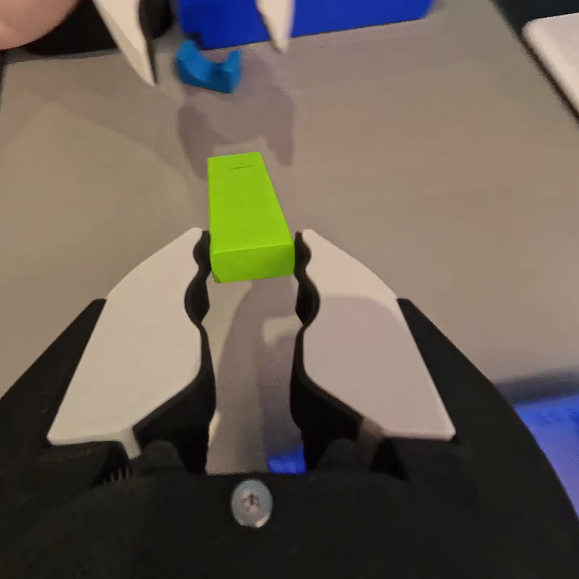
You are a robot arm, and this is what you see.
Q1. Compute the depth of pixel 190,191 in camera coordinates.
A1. 31.5 centimetres.

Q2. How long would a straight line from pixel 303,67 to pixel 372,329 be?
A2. 38.1 centimetres.

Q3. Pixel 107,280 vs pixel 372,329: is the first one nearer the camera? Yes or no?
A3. No.

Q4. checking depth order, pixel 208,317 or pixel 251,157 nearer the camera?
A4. Pixel 251,157.

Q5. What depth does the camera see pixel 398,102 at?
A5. 36.4 centimetres.

